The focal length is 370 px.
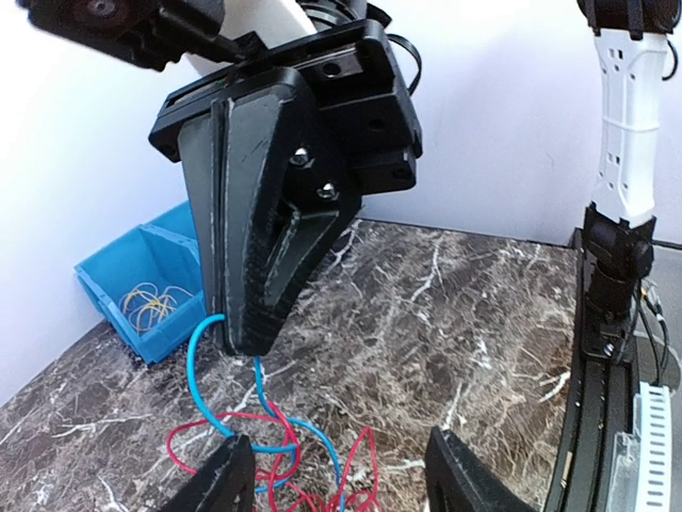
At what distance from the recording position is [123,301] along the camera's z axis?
58.4 cm

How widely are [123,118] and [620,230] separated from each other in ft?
2.55

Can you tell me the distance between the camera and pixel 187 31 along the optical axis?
0.08 meters

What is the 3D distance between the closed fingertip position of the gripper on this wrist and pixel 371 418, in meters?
0.28

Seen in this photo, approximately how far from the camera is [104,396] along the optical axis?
41.4cm

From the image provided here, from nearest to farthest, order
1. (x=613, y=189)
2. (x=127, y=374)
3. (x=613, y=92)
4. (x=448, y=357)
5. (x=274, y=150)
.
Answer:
(x=274, y=150)
(x=613, y=92)
(x=613, y=189)
(x=448, y=357)
(x=127, y=374)

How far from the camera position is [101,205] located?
1.872ft

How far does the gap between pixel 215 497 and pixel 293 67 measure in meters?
0.12

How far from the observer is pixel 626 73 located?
0.22 m

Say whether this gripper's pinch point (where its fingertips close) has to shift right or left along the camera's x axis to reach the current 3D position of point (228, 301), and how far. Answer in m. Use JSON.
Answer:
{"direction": "left", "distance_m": 0.032}

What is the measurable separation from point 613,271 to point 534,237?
297 mm

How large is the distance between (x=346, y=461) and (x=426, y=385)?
0.12 meters

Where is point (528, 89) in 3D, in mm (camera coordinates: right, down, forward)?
(315, -271, 488)

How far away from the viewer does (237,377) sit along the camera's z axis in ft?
1.38

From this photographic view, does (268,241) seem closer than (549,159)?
Yes

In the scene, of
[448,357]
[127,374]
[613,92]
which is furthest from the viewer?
[127,374]

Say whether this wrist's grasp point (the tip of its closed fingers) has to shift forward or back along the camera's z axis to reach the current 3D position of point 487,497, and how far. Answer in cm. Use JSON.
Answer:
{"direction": "back", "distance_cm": 3.4}

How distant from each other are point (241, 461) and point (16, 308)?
627 millimetres

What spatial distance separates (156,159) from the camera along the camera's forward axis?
2.139 ft

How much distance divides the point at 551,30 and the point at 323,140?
0.55 m

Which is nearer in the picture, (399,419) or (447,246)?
(399,419)

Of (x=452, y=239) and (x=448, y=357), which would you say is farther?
(x=452, y=239)

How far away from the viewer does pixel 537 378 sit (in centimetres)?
33.7

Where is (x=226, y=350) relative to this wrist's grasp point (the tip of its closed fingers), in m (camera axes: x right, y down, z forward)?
(-0.034, -0.026, 0.012)

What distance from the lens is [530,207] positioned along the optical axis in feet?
1.95

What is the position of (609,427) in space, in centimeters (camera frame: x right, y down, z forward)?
(27.1, 16.6, 26.0)

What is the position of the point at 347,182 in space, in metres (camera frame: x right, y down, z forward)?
(0.006, -0.029, 0.139)
